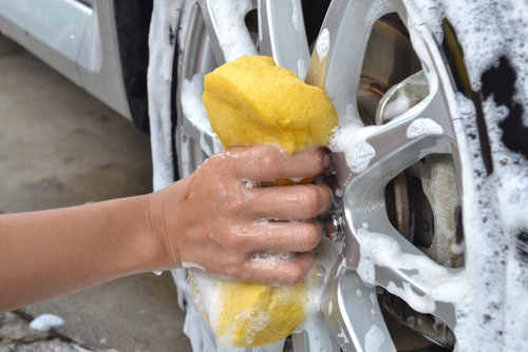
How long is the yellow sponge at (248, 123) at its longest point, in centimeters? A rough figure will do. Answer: approx. 20 centimeters
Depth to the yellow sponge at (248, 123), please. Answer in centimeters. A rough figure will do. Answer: approx. 57 centimeters
